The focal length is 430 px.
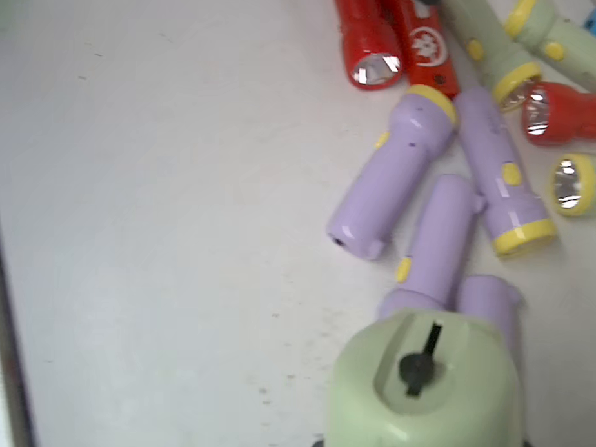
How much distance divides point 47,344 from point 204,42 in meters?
0.21

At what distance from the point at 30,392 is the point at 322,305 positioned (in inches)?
6.37

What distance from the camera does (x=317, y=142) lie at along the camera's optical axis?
335 mm

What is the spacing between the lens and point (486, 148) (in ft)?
0.95

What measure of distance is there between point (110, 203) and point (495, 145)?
0.26m

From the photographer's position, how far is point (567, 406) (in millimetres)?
267

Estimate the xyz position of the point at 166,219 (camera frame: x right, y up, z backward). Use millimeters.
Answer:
(-79, 3, -319)

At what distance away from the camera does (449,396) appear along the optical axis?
0.07 metres

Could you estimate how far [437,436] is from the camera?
6.2cm

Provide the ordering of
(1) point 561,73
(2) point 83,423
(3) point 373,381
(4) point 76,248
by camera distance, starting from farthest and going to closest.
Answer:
(1) point 561,73 → (4) point 76,248 → (2) point 83,423 → (3) point 373,381

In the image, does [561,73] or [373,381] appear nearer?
[373,381]

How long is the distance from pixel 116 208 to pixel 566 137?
12.77 inches

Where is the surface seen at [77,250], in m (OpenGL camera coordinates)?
(-0.126, -0.015, -0.315)

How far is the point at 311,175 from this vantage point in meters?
0.33

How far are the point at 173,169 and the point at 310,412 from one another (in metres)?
0.18

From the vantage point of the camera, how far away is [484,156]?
29.1cm

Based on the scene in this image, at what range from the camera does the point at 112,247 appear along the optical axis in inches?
12.40

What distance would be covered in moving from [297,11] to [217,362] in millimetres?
260

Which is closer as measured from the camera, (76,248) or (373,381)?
(373,381)

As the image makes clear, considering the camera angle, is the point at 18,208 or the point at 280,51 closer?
the point at 18,208

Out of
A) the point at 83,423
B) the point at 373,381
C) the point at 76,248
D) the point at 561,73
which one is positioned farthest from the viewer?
the point at 561,73

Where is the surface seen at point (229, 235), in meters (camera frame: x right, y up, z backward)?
(-0.040, -0.007, -0.314)

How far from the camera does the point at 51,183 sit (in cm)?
32.9
